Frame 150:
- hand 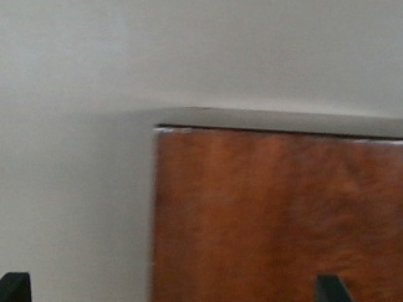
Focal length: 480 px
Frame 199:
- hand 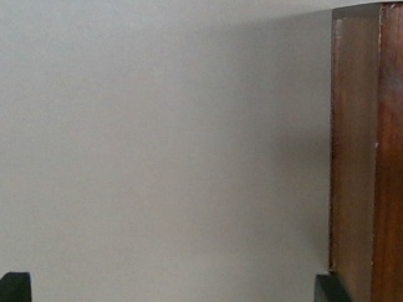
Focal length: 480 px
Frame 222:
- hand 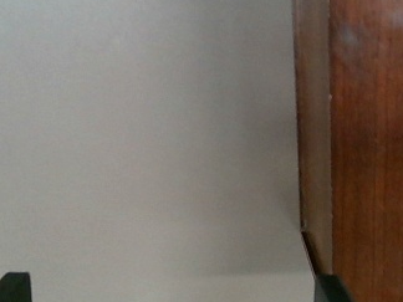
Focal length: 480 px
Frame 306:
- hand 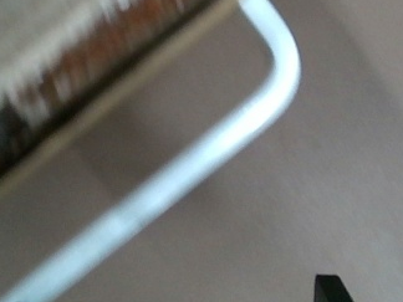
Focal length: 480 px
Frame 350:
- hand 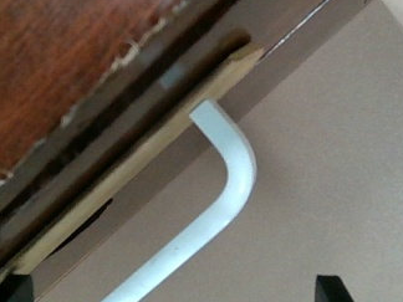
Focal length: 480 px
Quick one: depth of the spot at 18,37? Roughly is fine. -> 86 millimetres.
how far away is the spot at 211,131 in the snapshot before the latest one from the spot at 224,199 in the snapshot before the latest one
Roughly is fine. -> 41 millimetres.
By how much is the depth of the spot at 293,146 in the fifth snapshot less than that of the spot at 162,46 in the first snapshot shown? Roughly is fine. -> 290 millimetres.
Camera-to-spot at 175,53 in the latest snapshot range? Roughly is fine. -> 96 millimetres.
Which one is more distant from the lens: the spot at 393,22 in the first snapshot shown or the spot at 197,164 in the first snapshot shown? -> The spot at 393,22 in the first snapshot shown.
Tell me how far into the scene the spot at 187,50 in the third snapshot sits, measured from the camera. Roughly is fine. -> 591 millimetres.
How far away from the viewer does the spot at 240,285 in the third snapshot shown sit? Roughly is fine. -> 687 millimetres.
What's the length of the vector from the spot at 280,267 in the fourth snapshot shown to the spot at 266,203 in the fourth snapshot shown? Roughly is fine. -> 39 millimetres.
